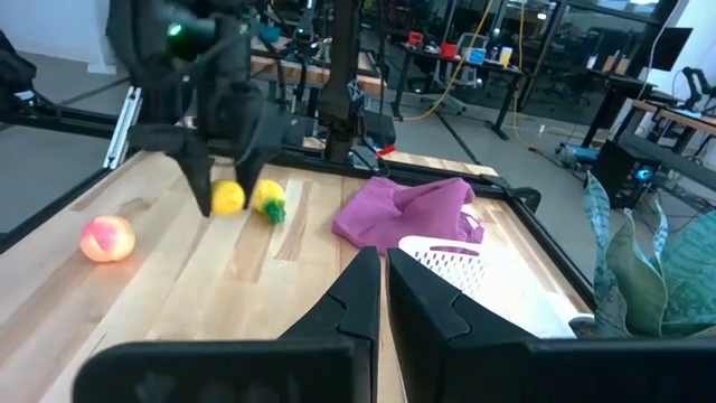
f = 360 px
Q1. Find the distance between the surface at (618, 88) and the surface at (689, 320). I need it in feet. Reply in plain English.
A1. Somewhere around 14.0 feet.

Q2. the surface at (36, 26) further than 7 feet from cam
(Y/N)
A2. Y.

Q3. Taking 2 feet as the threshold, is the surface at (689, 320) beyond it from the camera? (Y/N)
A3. N.

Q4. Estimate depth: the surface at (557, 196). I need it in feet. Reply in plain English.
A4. 9.7 feet, roughly.

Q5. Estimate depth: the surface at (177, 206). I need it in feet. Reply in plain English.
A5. It's about 1.8 feet away.

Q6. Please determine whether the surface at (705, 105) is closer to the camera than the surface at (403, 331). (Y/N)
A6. N.

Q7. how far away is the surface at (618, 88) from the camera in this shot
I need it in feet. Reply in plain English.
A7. 11.9 feet, roughly.

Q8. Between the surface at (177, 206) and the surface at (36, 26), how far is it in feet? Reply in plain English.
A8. Approximately 12.8 feet.

